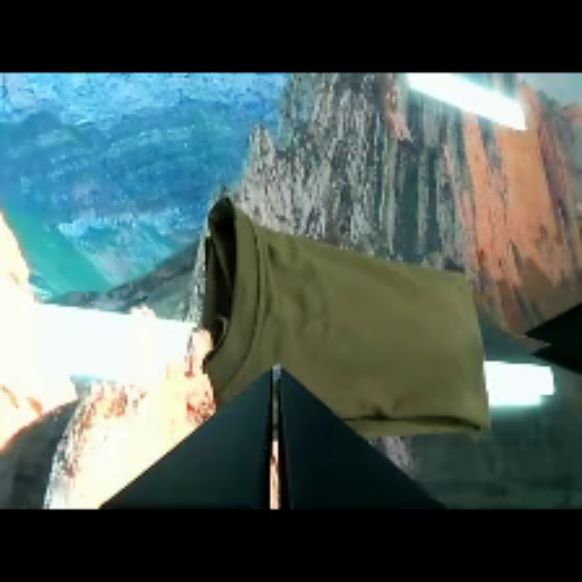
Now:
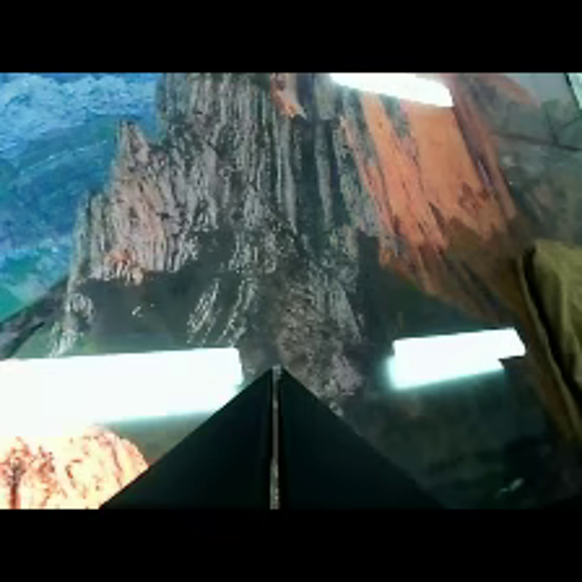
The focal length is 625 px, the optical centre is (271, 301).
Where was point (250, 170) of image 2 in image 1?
[359, 186]
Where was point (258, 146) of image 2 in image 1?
[368, 164]
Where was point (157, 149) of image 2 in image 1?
[282, 155]
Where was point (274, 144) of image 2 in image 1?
[382, 164]
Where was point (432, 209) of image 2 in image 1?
[512, 247]
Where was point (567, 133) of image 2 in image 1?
out of view
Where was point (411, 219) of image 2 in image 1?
[493, 254]
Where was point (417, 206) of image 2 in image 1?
[499, 242]
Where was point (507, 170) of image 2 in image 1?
[580, 217]
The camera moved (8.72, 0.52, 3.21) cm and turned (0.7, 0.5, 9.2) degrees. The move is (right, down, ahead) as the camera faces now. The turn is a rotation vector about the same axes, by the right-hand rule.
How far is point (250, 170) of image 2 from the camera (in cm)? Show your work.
In image 1: (359, 186)
Lens distortion: small
Without the rotation = (359, 186) rotated by (-0.7, -0.5, -9.2) degrees = (334, 182)
Disparity in x = 334 - 250 = 84 px
Pixels from centre = 334 - 271 = 63 px
Depth = (focal length * move right - pixels from centre * move ahead) / disparity = (625 * 8.72 - 63 * 3.21) / 84 = (5450 - 202.23) / 84 = 5247.77 / 84 = 62.5 cm
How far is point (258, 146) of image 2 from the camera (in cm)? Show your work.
In image 1: (368, 164)
Lens distortion: small
Without the rotation = (368, 164) rotated by (-0.7, -0.5, -9.2) degrees = (340, 159)
Disparity in x = 340 - 258 = 82 px
Pixels from centre = 340 - 271 = 69 px
Depth = (focal length * move right - pixels from centre * move ahead) / disparity = (625 * 8.72 - 69 * 3.21) / 82 = (5450 - 221.49) / 82 = 5228.51 / 82 = 63.8 cm
